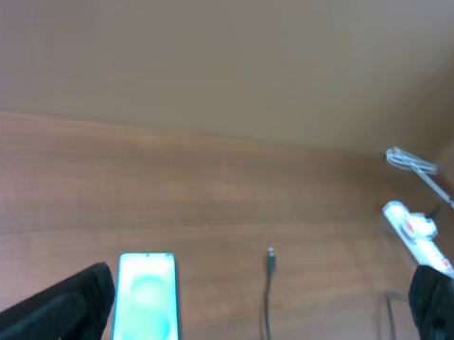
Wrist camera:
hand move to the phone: left: 14 cm; down: 22 cm; forward: 17 cm
